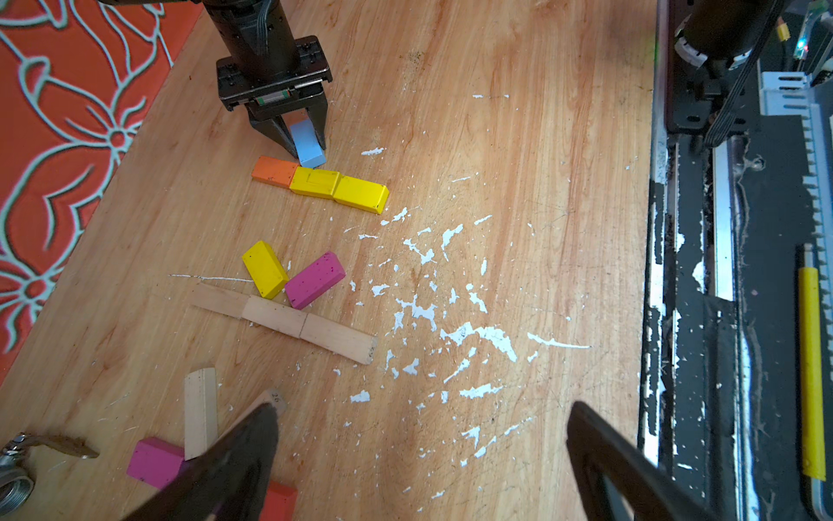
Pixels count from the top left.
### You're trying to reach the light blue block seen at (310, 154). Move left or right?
left

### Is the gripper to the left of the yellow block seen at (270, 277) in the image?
no

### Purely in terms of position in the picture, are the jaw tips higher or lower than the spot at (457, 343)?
lower

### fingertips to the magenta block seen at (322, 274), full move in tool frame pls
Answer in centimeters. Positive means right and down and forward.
-10.4, 7.0, 20.2

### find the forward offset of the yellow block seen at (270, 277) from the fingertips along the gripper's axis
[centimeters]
21.1

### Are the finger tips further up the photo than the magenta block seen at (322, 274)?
no

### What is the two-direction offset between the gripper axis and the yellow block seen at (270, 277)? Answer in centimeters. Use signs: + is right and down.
-16.6, 8.0

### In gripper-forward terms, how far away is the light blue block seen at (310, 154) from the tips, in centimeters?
30.3

